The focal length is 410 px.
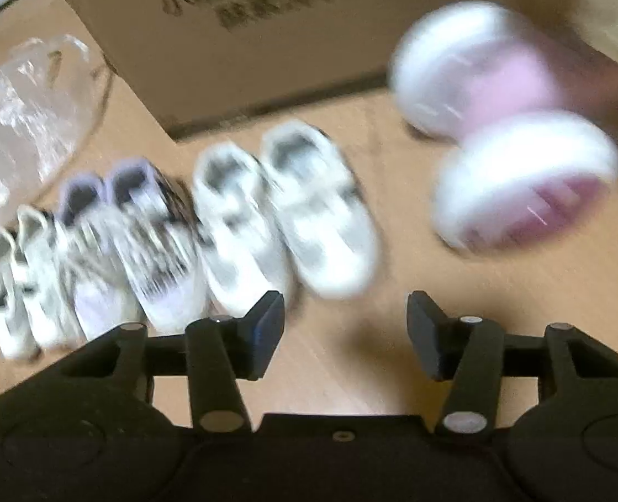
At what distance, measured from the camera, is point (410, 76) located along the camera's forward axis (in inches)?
10.99

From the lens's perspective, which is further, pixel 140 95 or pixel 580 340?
pixel 140 95

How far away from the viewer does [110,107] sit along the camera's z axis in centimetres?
50.9

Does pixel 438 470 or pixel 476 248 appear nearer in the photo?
pixel 438 470

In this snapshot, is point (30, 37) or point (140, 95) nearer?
point (140, 95)

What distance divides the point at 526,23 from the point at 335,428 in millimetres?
289

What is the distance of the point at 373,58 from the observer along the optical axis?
1.182 ft

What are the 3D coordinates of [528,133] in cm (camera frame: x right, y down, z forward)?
(11.8, -6.1, 19.1)

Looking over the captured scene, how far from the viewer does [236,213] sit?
12.48 inches

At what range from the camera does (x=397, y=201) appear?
13.65 inches

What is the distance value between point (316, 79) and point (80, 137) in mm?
336

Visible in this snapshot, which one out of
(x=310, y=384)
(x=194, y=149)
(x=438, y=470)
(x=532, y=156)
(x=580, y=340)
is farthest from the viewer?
(x=194, y=149)

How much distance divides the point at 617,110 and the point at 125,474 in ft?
1.535

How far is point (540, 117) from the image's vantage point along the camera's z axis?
191 mm

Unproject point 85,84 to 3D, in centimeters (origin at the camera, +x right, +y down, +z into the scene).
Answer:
(-31.6, -21.9, 47.7)

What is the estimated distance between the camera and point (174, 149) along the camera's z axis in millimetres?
439

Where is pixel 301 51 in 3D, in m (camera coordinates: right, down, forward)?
(-0.010, -0.182, 0.346)

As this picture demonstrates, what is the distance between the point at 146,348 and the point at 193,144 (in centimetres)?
38.5

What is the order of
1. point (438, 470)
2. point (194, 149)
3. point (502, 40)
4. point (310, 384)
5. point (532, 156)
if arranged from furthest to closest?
point (194, 149)
point (310, 384)
point (502, 40)
point (532, 156)
point (438, 470)

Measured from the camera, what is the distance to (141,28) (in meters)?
0.299

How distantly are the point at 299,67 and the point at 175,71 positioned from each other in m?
0.119

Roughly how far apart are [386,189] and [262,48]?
17.1 centimetres

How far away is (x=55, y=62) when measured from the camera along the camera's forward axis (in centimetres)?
46.8
